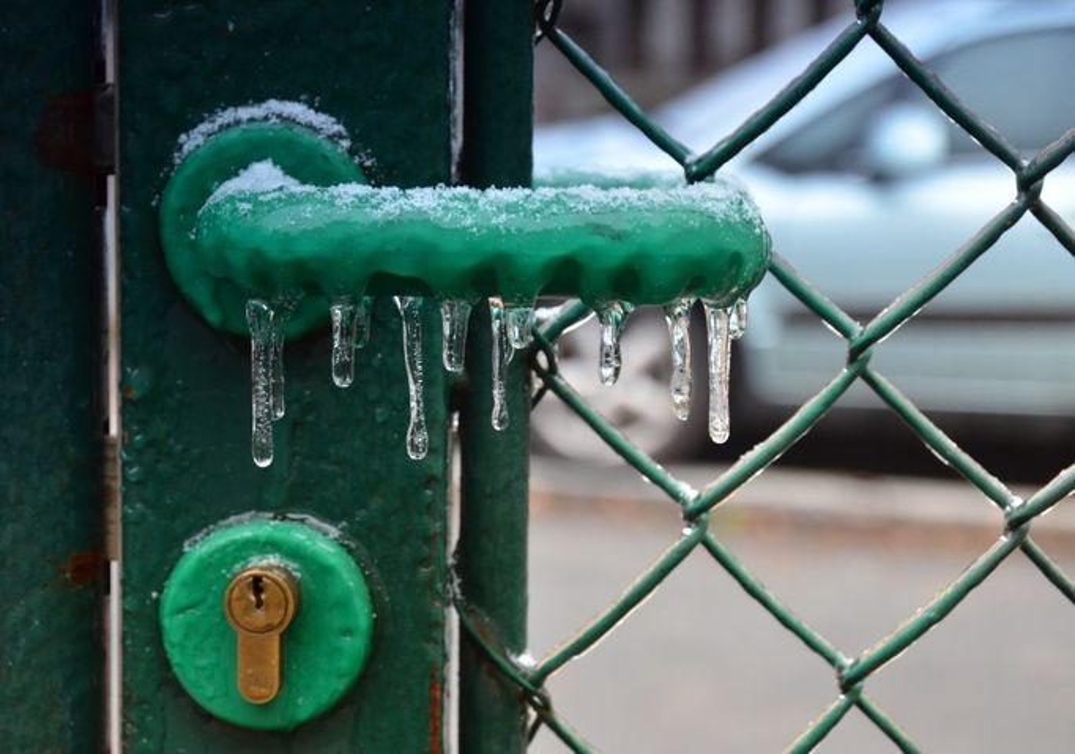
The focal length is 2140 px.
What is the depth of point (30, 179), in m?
0.53
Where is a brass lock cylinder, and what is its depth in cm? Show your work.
Position in the image: (260, 627)
Edge pixels: (254, 702), (267, 563)
Apparent size = √((267 − 254)² + (702 − 563)²) = 140 px
Real size ≈ 3.4 cm
Distance = focal length × real size / apparent size = 2140 × 3.4 / 140 = 52.0 cm
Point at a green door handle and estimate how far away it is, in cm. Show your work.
Position in the image: (440, 246)
Edge pixels: (161, 237), (762, 275)
Apparent size = √((762 − 161)² + (275 − 237)²) = 602 px
Real size ≈ 13.0 cm
Distance = focal length × real size / apparent size = 2140 × 13.0 / 602 = 46.2 cm
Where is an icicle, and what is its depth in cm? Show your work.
Position in the image: (260, 379)
Edge pixels: (257, 298), (262, 467)
Apparent size = √((262 − 257)² + (467 − 298)²) = 169 px
Real size ≈ 4.0 cm
Distance = focal length × real size / apparent size = 2140 × 4.0 / 169 = 50.7 cm
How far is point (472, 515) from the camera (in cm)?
56.5
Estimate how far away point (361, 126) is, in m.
0.51
